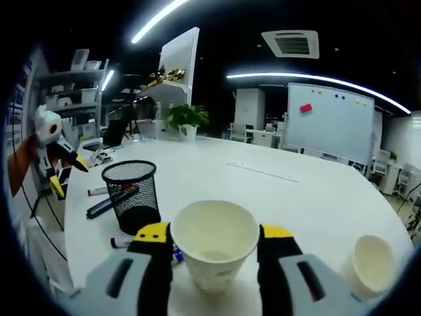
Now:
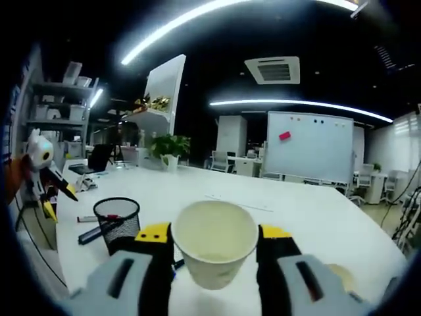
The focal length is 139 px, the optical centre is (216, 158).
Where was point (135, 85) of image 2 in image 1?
[148, 63]
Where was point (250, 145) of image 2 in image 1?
[268, 119]
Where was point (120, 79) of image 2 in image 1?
[132, 58]
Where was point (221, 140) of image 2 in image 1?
[239, 113]
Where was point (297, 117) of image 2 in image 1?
[318, 90]
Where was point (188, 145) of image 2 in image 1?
[207, 115]
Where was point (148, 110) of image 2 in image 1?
[164, 82]
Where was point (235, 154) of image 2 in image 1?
[253, 127]
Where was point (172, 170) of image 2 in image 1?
[190, 140]
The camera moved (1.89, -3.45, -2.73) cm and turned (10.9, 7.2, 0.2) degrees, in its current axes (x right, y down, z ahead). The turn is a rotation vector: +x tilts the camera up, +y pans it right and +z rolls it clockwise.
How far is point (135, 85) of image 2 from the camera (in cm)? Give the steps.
Same point in image 1: (148, 63)
Lens distortion: too large to triangulate
Depth ≈ 316.9 cm
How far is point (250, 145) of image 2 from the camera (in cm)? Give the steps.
Same point in image 1: (268, 119)
Lens distortion: too large to triangulate
Depth ≈ 605.9 cm
